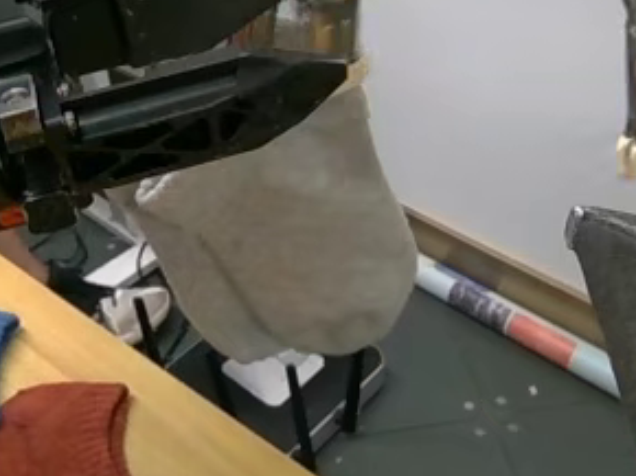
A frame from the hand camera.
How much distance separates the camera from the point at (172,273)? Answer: The depth is 0.380 meters.
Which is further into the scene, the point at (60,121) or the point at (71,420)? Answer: That would be the point at (71,420).
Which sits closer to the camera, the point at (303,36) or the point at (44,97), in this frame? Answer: Closer: the point at (44,97)
